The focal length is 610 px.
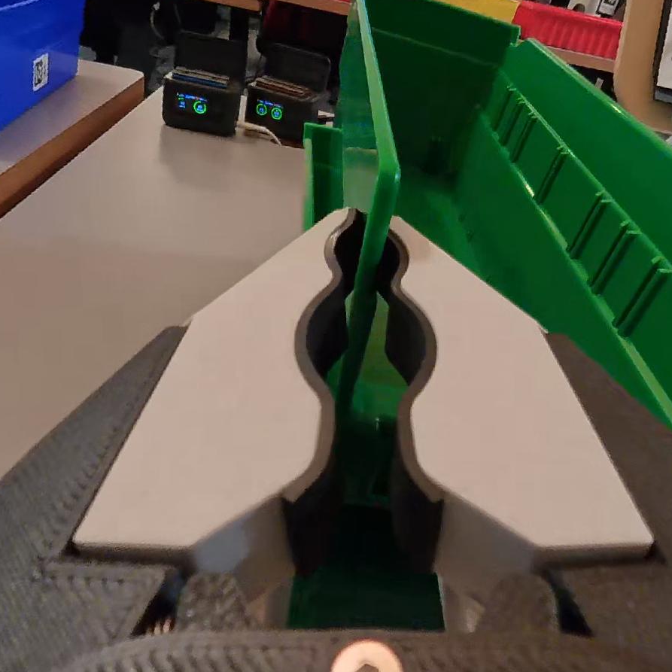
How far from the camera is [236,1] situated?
1643 millimetres

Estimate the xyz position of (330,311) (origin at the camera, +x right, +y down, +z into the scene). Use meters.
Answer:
(0.000, -0.005, 0.102)

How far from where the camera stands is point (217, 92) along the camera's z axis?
60.8 cm

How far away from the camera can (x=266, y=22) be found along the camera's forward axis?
2029 millimetres

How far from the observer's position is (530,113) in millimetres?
275

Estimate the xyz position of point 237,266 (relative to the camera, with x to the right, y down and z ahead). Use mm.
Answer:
(-66, -53, 422)

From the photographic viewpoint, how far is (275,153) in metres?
0.627

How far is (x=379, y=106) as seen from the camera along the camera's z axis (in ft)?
0.486

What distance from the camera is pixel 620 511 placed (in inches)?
2.70

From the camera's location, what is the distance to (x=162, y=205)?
479 mm

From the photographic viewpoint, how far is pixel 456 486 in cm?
7.2
